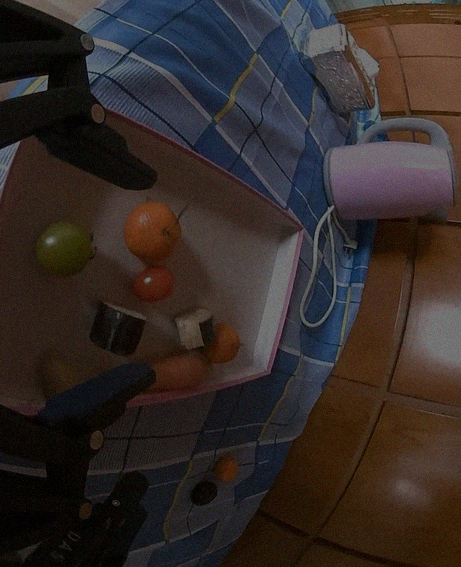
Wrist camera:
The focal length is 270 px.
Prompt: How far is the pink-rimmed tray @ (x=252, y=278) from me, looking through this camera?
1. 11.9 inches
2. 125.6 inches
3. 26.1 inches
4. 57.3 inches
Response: 1

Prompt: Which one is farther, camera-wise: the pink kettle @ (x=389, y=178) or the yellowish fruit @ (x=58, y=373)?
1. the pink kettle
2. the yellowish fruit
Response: 1

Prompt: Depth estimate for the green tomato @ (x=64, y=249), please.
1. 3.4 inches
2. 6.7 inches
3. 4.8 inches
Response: 3

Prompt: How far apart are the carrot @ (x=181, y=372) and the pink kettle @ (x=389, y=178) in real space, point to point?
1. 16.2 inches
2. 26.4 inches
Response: 1

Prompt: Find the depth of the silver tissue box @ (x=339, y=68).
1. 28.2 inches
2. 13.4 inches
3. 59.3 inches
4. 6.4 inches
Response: 2

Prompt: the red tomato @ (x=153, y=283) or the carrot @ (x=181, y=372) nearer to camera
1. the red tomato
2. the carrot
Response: 1

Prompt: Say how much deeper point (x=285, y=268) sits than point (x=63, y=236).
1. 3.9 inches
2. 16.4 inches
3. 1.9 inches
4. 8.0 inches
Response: 4

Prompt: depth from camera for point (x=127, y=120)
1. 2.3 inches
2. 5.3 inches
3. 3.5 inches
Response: 2

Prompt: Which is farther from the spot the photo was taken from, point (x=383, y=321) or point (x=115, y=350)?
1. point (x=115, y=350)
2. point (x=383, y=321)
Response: 2

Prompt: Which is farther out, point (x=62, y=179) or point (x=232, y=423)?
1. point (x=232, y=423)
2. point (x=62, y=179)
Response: 1

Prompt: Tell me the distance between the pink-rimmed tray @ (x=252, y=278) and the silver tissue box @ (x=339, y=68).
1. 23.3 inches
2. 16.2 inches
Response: 2

